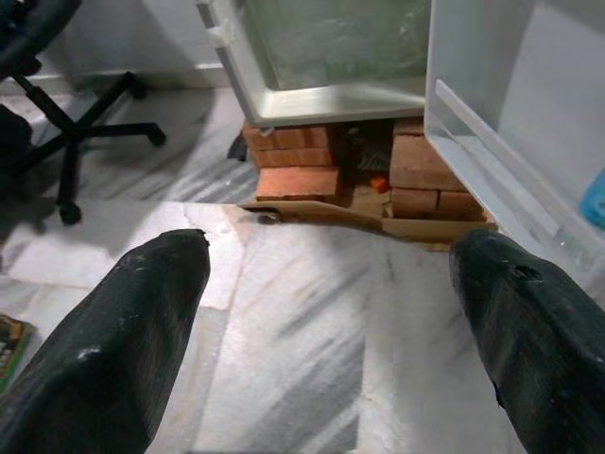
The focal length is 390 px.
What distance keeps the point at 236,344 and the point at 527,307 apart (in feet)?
2.79

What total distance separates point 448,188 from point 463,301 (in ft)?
2.42

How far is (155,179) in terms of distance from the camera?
118.4 cm

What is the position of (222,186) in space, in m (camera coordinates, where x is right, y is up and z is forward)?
(-0.241, 0.115, 1.107)

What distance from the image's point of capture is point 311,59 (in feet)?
2.65

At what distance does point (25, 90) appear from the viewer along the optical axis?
1105 millimetres

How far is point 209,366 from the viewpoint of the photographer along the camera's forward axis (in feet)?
2.77

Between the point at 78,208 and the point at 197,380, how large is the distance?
688 millimetres

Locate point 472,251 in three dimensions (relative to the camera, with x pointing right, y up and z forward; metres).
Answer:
(0.038, -0.006, 0.087)

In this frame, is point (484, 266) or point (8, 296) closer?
point (484, 266)

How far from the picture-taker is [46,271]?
1093mm

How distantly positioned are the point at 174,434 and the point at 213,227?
0.50 meters

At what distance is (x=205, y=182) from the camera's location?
1133 millimetres

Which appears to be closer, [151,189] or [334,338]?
[334,338]

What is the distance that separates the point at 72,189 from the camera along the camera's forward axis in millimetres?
1169

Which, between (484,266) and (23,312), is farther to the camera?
(23,312)

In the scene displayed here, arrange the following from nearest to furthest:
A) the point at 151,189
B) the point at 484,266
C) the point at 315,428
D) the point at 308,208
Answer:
1. the point at 484,266
2. the point at 315,428
3. the point at 308,208
4. the point at 151,189

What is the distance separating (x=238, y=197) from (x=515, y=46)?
761 mm

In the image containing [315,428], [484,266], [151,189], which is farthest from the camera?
[151,189]

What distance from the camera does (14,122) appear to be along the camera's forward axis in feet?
3.01

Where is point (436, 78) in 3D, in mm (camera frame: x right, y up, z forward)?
(190, 218, 559)

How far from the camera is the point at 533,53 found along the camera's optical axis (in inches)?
18.30

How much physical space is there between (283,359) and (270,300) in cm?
13.9
